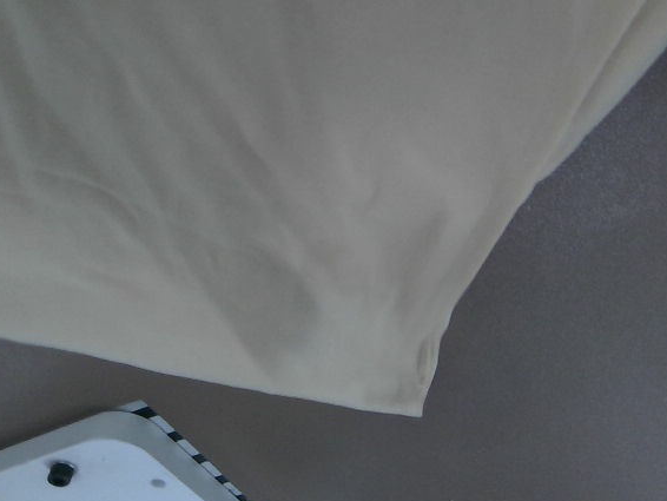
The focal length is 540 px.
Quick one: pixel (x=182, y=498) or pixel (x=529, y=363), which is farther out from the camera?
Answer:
Pixel (x=182, y=498).
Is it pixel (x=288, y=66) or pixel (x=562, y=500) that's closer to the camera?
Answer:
Pixel (x=288, y=66).
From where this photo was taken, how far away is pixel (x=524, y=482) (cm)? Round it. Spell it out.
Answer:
Twenty-nine centimetres.
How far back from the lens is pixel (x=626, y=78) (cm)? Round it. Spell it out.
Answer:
Sixteen centimetres.
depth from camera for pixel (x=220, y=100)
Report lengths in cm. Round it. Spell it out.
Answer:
Seventeen centimetres.
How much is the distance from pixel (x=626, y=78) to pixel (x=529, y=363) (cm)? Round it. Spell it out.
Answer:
Twelve centimetres.
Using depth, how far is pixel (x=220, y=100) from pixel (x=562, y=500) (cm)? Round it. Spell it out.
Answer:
Twenty-eight centimetres.
